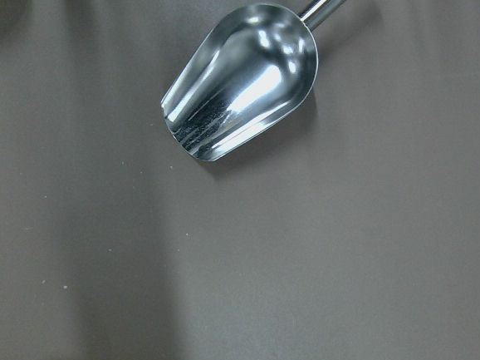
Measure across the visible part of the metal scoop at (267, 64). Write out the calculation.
Real size: about 9.6 cm
Edge pixels: (222, 19), (304, 101)
Size in the image = sqrt((304 - 222)^2 + (101 - 19)^2) = 116 px
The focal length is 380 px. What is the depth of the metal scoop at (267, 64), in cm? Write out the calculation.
Depth = focal length * real size / size in the image = 380 * 9.6 / 116 = 31.4 cm
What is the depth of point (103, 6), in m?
0.352
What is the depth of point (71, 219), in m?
0.346
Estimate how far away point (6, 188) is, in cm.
34.3
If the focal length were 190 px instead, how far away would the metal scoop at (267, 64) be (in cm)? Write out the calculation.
Depth = focal length * real size / size in the image = 190 * 9.6 / 116 = 15.7 cm
